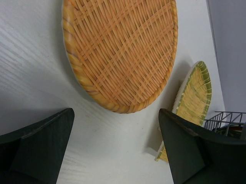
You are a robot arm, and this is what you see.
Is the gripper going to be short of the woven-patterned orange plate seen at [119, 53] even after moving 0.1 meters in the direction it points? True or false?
False
